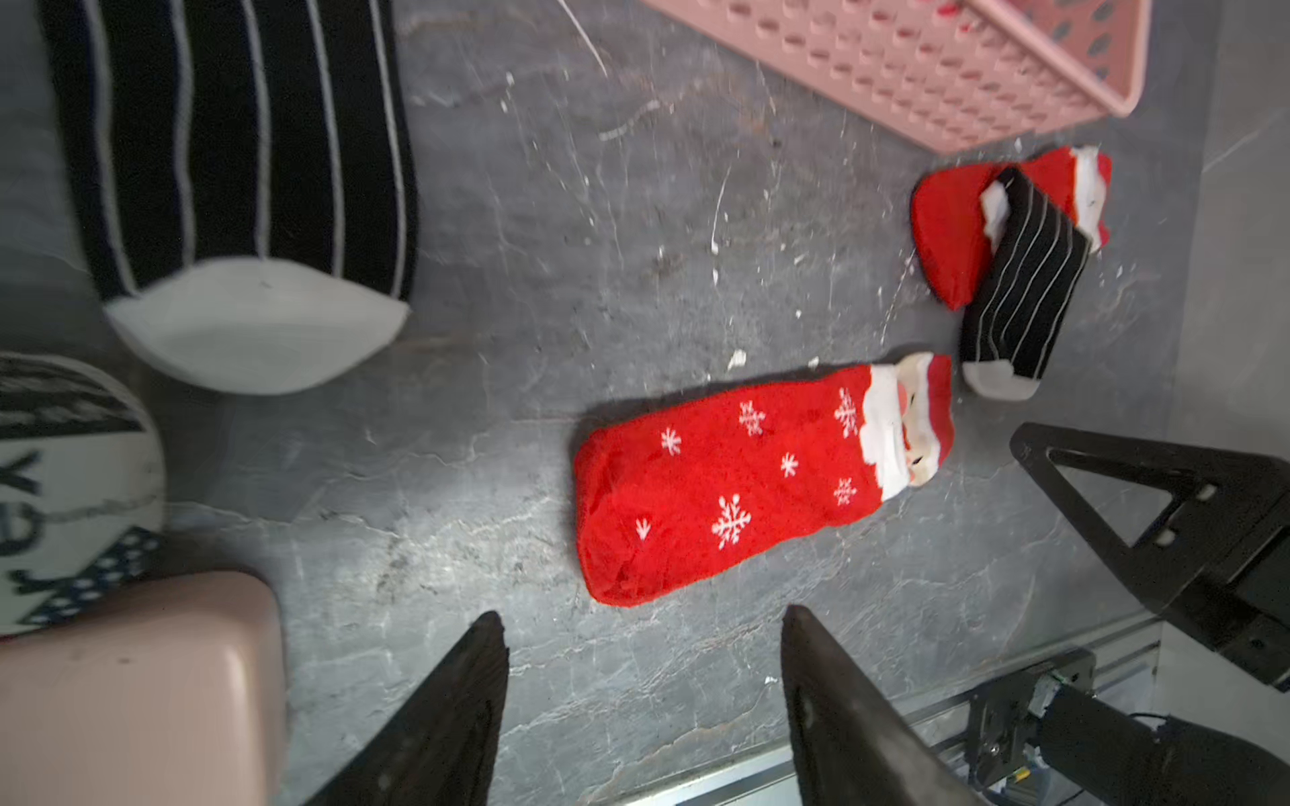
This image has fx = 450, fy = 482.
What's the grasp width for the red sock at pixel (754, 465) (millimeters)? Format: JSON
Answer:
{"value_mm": 80}
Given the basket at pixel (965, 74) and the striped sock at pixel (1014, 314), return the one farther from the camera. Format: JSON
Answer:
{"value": "striped sock"}
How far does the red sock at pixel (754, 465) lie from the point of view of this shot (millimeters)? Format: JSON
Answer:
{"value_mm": 215}
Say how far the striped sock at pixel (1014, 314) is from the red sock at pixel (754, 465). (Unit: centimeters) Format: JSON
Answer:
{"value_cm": 24.1}
